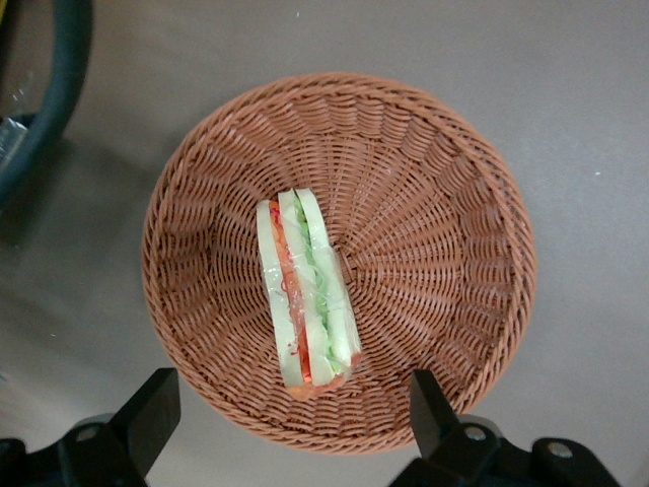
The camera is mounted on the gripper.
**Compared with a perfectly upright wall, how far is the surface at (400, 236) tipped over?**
Approximately 88°.

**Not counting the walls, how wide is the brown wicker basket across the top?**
Approximately 27.3 centimeters.

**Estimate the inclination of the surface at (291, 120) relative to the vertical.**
Approximately 30°.

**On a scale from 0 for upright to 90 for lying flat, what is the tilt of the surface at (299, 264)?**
Approximately 44°.

